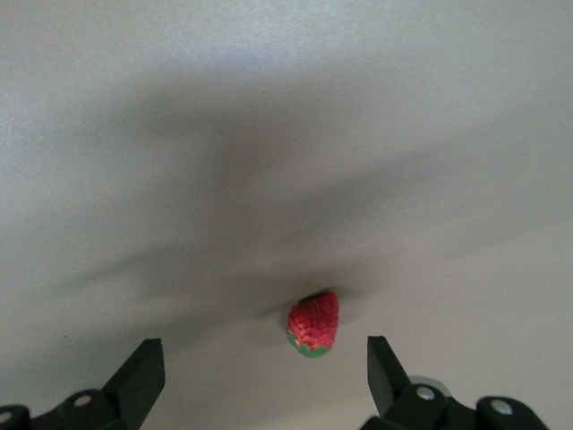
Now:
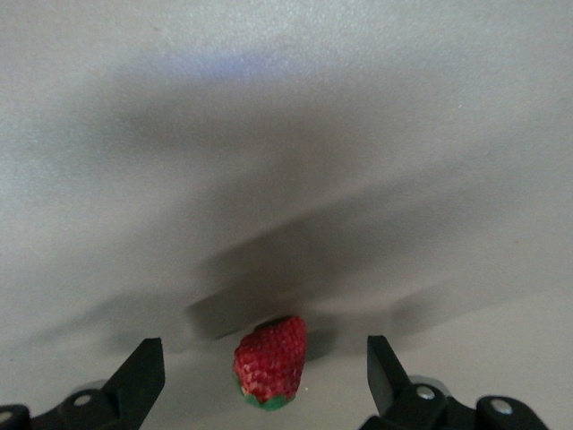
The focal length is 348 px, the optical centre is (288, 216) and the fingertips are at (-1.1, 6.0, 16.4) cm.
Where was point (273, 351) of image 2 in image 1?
[319, 315]
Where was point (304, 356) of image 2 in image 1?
[340, 318]
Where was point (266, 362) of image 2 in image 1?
[315, 322]
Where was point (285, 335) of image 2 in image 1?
[325, 304]
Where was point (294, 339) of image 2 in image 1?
[332, 307]
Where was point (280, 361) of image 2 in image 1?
[325, 321]
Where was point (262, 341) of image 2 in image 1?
[310, 308]
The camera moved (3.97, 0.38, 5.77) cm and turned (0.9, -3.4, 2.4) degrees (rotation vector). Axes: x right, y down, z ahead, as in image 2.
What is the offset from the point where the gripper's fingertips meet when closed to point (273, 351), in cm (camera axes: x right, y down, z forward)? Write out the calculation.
In image 1: (319, 315)
Lens distortion: small
With the camera's turn undone = (319, 315) rotated by (-0.9, 3.4, -2.4) degrees = (344, 320)
Disparity in x = 344 − 273 = 71 px
Pixels from centre = 344 − 288 = 56 px
Depth = (focal length × move right − pixels from centre × move ahead) ÷ disparity = (348 × 3.97 − 56 × 5.77) ÷ 71 = (1381.56 − 323.12) ÷ 71 = 1058.44 ÷ 71 = 14.9 cm
Right of the camera = (x − centre x) × depth ÷ focal length = (273 − 288) × 14.9 ÷ 348 = -0.6 cm
Down from the camera = (y − centre y) × depth ÷ focal length = (351 − 216) × 14.9 ÷ 348 = 5.8 cm
Offset = (right, down, depth) − fingertips = (-0.6, 5.8, 14.9) − (-1.1, 6.0, 16.4) = (0.5, -0.2, -1.5) cm
Would closing now pinch that exact spot? yes
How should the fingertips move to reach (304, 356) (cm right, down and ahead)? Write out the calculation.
In image 1: (340, 318)
Lens distortion: small
With the camera's turn undone = (340, 318) rotated by (-0.9, 3.4, -2.4) degrees = (366, 322)
Disparity in x = 366 − 304 = 62 px
Pixels from centre = 366 − 288 = 78 px
Depth = (focal length × move right − pixels from centre × move ahead) ÷ disparity = (348 × 3.97 − 78 × 5.77) ÷ 62 = (1381.56 − 450.06) ÷ 62 = 931.5 ÷ 62 = 15.0 cm
Right of the camera = (x − centre x) × depth ÷ focal length = (304 − 288) × 15.0 ÷ 348 = 0.7 cm
Down from the camera = (y − centre y) × depth ÷ focal length = (356 − 216) × 15.0 ÷ 348 = 6.0 cm
Offset = (right, down, depth) − fingertips = (0.7, 6.0, 15.0) − (-1.1, 6.0, 16.4) = (1.8, 0.0, -1.4) cm
Would closing now pinch that exact spot? yes
